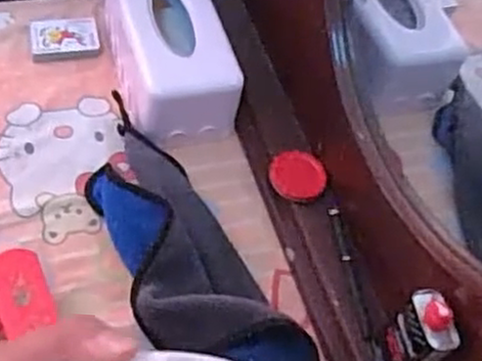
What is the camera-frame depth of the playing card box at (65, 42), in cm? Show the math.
Opposite edges: (30, 41), (98, 35)
True size parallel to the image plane ≈ 9.5 cm
Apparent size = √((98 − 30)² + (41 − 35)²) = 68 px
Focal length ≈ 710 px
Distance = focal length × true size ÷ apparent size = 710 × 9.5 ÷ 68 = 99.2 cm
